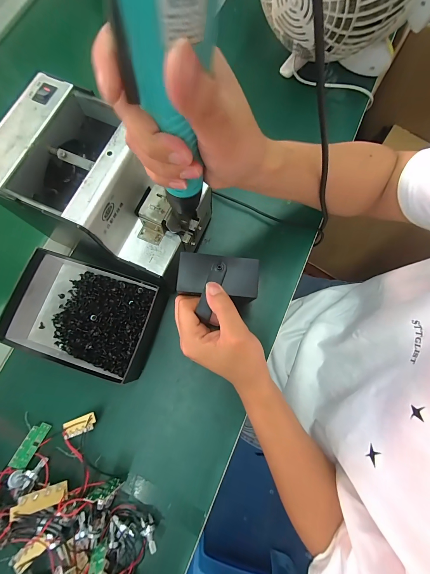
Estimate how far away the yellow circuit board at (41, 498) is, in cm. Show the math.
Edge pixels: (9, 511), (67, 489)
Physical size ≈ 6.3 cm
Apparent size = √((67 − 9)² + (511 − 489)²) = 62 px
Focal length ≈ 260 px
Depth = focal length × physical size / apparent size = 260 × 6.3 / 62 = 26.4 cm
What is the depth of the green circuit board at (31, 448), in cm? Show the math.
Edge pixels: (44, 422), (14, 469)
Physical size ≈ 6.3 cm
Apparent size = √((44 − 14)² + (469 − 422)²) = 56 px
Depth = focal length × physical size / apparent size = 260 × 6.3 / 56 = 29.2 cm
